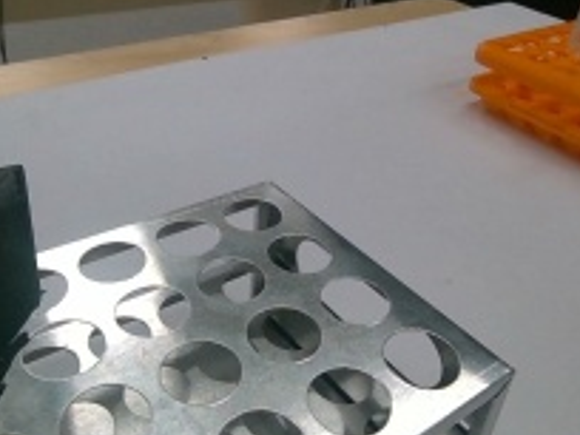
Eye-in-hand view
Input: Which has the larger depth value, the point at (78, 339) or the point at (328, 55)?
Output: point at (328, 55)
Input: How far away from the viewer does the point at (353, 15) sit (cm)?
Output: 67.3
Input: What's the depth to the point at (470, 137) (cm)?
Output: 41.1
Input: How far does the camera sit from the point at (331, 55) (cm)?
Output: 51.2
